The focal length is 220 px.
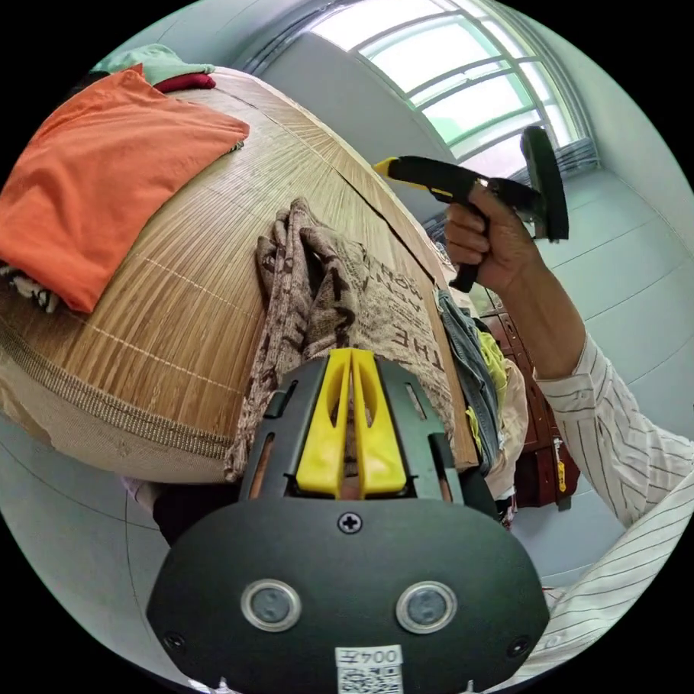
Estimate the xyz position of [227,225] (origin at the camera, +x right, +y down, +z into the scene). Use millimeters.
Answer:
(-151, -156, 226)

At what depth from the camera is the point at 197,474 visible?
122 millimetres

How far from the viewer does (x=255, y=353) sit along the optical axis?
202 millimetres

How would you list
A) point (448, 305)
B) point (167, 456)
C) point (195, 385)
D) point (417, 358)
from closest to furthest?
point (167, 456) < point (195, 385) < point (417, 358) < point (448, 305)

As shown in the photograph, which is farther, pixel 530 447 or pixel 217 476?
pixel 530 447

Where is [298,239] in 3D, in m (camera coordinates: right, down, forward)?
(-0.061, -0.134, 0.248)

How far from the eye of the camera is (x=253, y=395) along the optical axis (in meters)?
0.155

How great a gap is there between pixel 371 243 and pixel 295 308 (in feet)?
1.628

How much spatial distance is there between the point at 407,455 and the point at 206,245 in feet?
0.865

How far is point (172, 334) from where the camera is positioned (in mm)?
144

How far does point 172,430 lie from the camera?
119 mm

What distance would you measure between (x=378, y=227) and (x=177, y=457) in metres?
0.843

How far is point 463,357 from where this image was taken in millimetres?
797

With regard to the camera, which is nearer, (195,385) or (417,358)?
(195,385)

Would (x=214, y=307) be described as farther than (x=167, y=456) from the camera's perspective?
Yes

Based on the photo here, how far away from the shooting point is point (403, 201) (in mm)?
2279

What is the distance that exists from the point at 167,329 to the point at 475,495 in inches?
33.55

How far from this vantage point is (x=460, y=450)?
0.552m

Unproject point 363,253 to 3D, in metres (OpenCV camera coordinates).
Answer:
(0.028, -0.165, 0.362)

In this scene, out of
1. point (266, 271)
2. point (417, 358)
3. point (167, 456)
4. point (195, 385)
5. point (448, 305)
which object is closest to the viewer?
point (167, 456)

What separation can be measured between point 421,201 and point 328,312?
9.499 ft

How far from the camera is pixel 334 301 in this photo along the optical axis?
0.730 ft

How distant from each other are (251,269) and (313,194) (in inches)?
13.84
